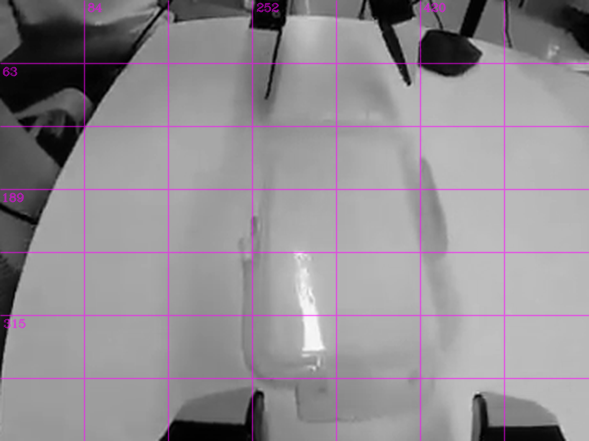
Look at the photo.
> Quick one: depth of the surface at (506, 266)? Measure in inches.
7.3
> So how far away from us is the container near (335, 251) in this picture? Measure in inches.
7.5
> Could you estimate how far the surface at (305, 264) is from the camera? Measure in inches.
7.3
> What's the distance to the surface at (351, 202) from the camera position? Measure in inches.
8.3
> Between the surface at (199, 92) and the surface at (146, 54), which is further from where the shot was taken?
surface at (146, 54)
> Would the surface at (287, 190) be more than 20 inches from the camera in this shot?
no
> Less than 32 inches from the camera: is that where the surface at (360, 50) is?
yes
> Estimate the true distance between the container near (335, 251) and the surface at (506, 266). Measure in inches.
4.3
